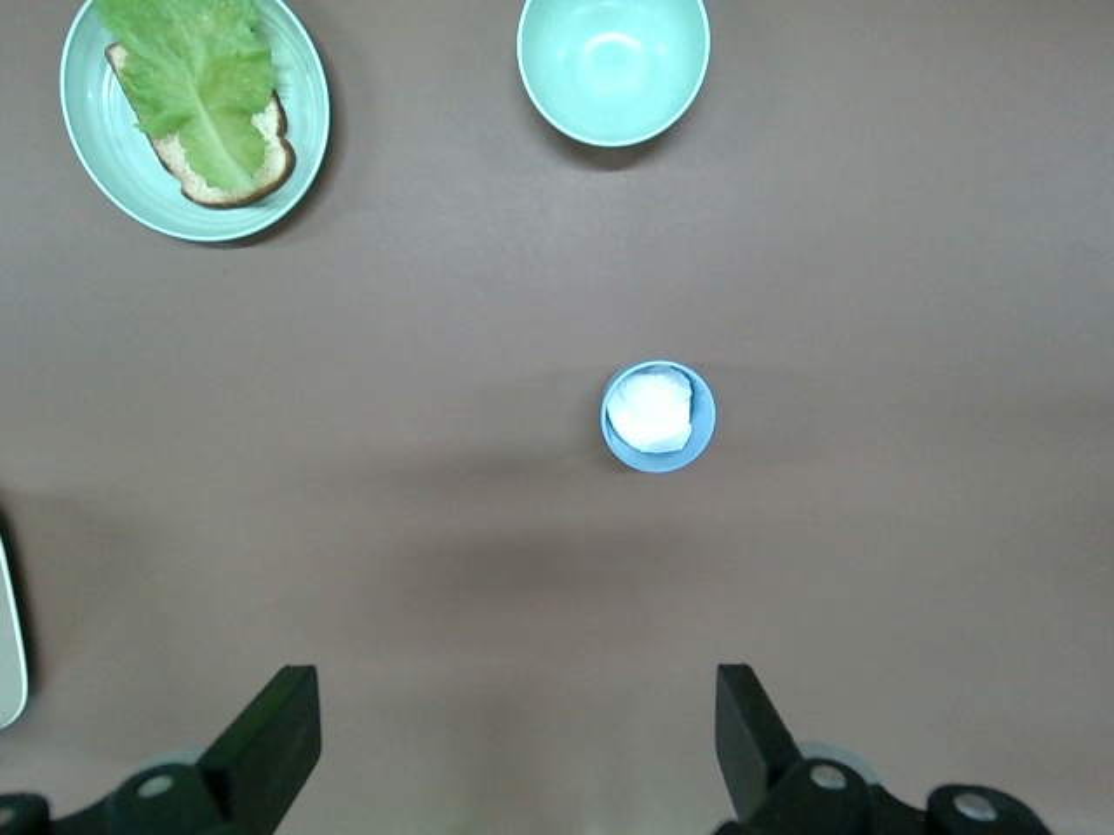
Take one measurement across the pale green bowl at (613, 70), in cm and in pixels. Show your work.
True size: about 13.1 cm
Edges: (521, 73), (704, 73)
Size in the image = 704 - 521 = 183 px
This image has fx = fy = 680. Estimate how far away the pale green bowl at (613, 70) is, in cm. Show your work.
Depth = focal length * true size / size in the image = 680 * 13.1 / 183 = 48.7 cm
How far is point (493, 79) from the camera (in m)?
0.522
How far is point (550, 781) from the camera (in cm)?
63.5
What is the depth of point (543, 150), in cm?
53.1
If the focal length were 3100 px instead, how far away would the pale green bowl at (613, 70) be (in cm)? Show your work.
Depth = focal length * true size / size in the image = 3100 * 13.1 / 183 = 221.9 cm
